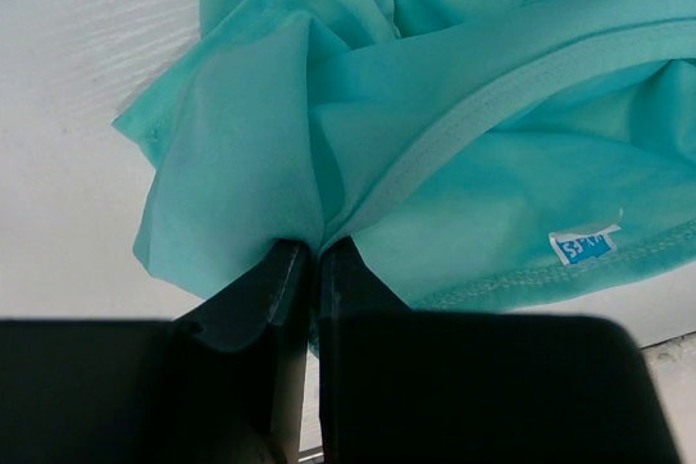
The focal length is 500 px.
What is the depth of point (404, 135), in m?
0.155
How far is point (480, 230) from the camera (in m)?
0.197
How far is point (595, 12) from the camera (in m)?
0.173
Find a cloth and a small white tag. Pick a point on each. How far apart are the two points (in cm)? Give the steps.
Cloth: pixel (458, 63), depth ~ 16.9 cm
Small white tag: pixel (574, 246), depth ~ 19.4 cm
Difference in the image plane ~ 8.4 cm
Depth difference = 19.4 - 16.9 = 2.5 cm
Total distance = sqrt(difference in the image plane**2 + depth difference**2) = sqrt(8.4**2 + 2.5**2) = 8.8 cm
